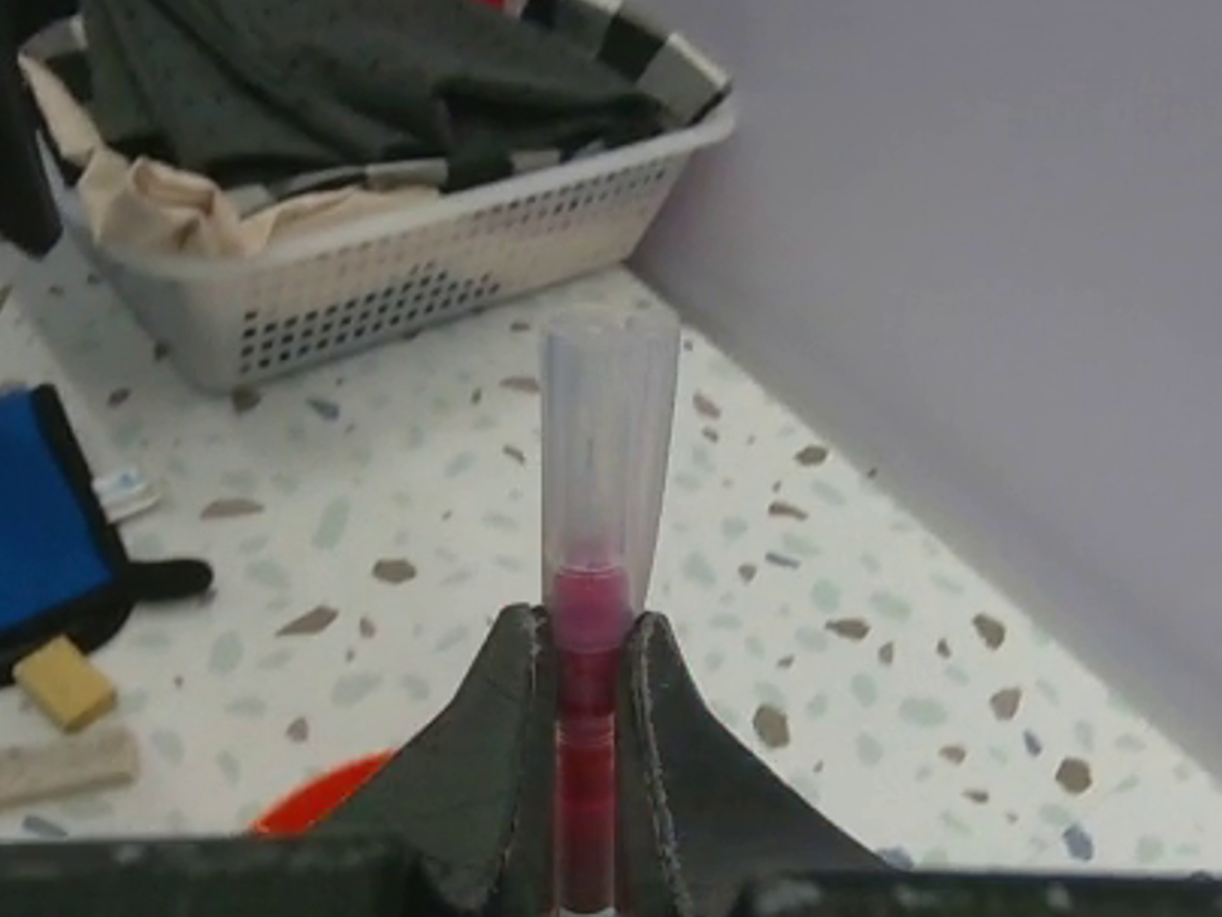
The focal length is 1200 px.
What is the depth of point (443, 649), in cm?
49.5
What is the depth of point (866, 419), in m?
0.64
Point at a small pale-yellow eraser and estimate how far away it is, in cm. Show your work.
Pixel: (71, 691)
Opposite edges: (33, 654), (98, 718)
Size in pixels = √((98 - 33)² + (718 - 654)²) = 91 px
Real size ≈ 3.5 cm
Distance = focal length · real size / size in pixels = 1200 · 3.5 / 91 = 46.2 cm
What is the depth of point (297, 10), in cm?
59.5
